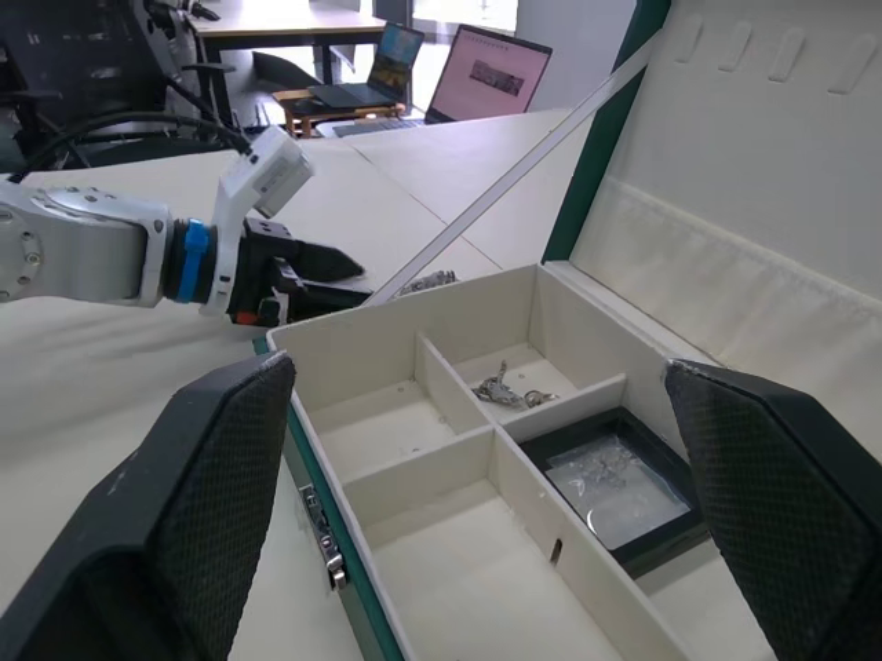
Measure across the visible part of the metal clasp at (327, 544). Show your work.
Physical span ~ 3.7 cm
Opposite edges: (308, 485), (342, 588)
Span in pixels = sqrt((342 - 308)**2 + (588 - 485)**2) = 108 px
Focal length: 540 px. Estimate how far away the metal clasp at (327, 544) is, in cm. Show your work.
Distance = focal length * physical span / span in pixels = 540 * 3.7 / 108 = 18.5 cm
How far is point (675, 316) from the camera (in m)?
0.268
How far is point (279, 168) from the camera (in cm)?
30.7
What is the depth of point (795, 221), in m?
0.218
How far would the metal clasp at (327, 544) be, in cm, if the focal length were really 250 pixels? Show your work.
Distance = focal length * physical span / span in pixels = 250 * 3.7 / 108 = 8.6 cm
